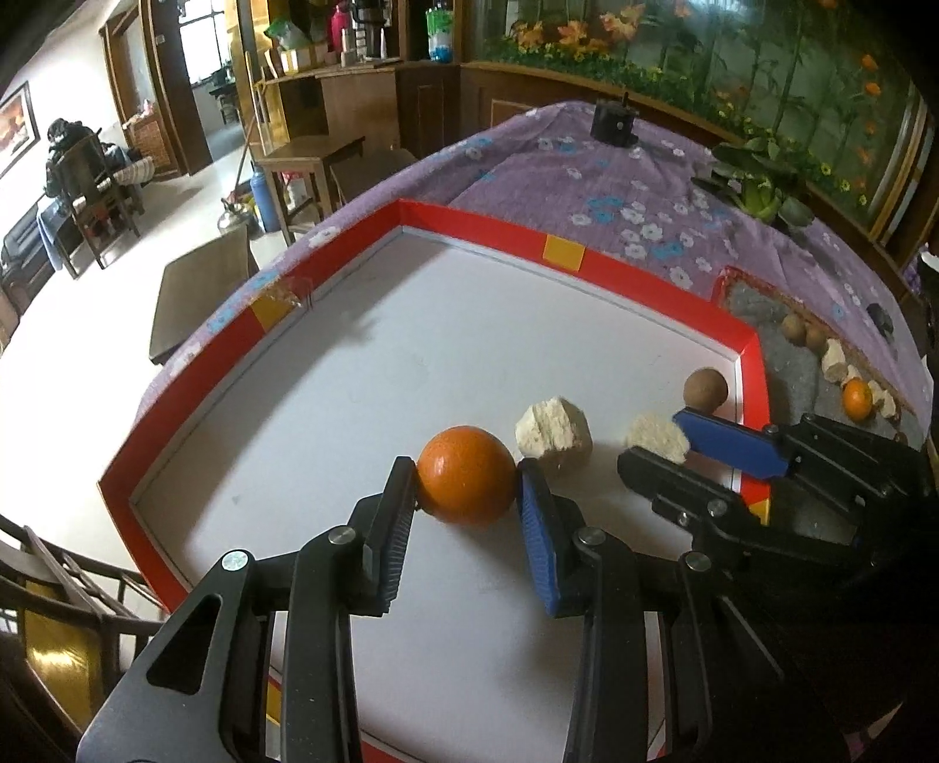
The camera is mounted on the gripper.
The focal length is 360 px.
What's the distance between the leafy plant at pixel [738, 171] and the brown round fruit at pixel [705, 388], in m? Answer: About 0.360 m, straight-line.
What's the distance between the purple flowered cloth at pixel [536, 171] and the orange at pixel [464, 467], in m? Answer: About 0.341 m, straight-line.
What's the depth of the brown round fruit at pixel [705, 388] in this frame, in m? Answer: About 0.147 m from the camera.
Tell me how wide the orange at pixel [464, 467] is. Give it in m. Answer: My estimate is 0.030 m.
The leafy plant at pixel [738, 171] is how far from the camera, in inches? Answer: Roughly 11.2 in from the viewpoint.
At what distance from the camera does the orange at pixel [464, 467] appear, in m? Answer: Maybe 0.102 m.
